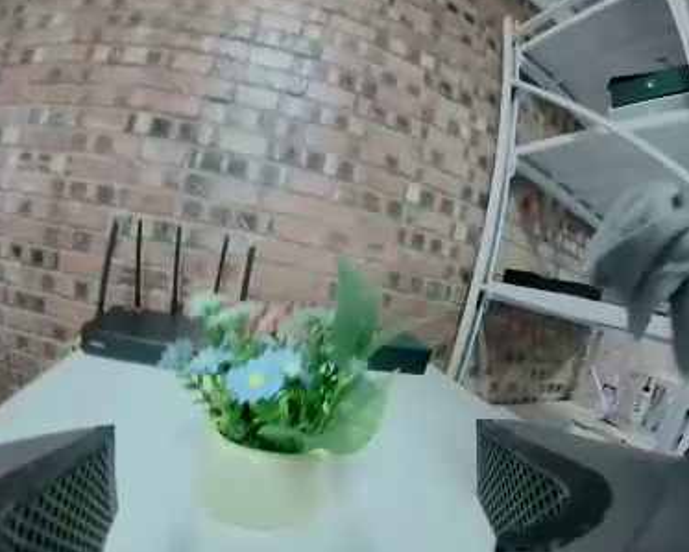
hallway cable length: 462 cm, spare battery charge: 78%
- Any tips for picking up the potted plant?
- Grip the pot gently, avoid the leaves
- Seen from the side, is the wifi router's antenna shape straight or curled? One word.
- straight
- Give me the range from the camera to the surface at (139, 124). Use mm. A rough figure will do. Spell it out.
- five hundred eighteen millimetres
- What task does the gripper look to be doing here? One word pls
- grasping
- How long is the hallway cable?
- 462 cm
- How far back from the lens is the surface at (108, 154)? Use mm. A rough figure will do. Spell it out.
- five hundred one millimetres
